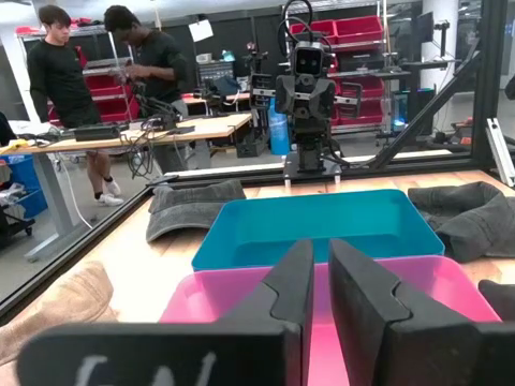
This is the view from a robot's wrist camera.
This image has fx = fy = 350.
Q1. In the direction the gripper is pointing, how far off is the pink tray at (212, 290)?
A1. approximately 7.8in

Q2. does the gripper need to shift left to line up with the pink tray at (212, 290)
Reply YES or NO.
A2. YES

